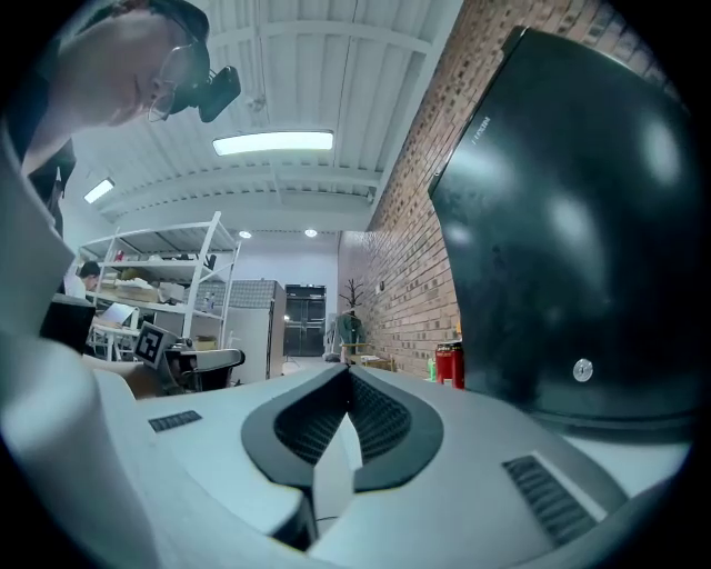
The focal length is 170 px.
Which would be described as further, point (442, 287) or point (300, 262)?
point (300, 262)

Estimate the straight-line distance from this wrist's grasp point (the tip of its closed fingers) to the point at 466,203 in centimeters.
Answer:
30.8

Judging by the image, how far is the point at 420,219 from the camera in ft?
3.49

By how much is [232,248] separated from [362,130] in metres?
2.08

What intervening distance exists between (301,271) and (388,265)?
13.420 feet

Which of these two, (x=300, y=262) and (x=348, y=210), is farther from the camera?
(x=300, y=262)

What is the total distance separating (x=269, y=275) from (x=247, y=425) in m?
5.60

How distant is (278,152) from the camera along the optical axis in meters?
1.66

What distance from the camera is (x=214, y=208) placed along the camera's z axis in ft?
6.75

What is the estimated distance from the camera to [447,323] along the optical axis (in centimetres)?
79.5

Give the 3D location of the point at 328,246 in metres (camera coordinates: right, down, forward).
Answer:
(-0.823, -1.211, 5.513)

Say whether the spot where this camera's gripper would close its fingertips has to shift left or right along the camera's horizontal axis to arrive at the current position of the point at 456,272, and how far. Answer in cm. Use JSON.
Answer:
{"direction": "right", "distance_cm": 19.8}

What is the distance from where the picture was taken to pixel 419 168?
1.03 m

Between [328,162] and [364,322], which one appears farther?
[364,322]

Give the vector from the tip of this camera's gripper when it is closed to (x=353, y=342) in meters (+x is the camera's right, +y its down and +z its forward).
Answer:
(0.021, 0.780, 2.118)

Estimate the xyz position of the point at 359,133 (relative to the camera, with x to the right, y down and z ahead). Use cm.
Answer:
(7.4, -166.5, 151.9)

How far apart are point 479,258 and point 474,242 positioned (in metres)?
0.03

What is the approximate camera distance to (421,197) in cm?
103.6

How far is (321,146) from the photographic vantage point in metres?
1.31

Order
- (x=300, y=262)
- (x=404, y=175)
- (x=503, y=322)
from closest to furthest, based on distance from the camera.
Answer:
(x=503, y=322) → (x=404, y=175) → (x=300, y=262)

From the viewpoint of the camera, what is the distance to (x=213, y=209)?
2049 mm

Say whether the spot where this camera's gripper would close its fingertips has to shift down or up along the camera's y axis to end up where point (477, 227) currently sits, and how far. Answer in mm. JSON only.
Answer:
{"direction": "up", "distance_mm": 140}

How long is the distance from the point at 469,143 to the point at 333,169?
7.053ft

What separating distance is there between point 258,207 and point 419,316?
8.176 ft

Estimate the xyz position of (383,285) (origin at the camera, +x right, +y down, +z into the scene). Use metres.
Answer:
(0.325, 0.029, 1.739)

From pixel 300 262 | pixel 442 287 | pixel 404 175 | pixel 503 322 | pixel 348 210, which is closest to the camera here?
pixel 503 322

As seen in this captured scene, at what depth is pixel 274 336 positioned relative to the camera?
265.6 centimetres
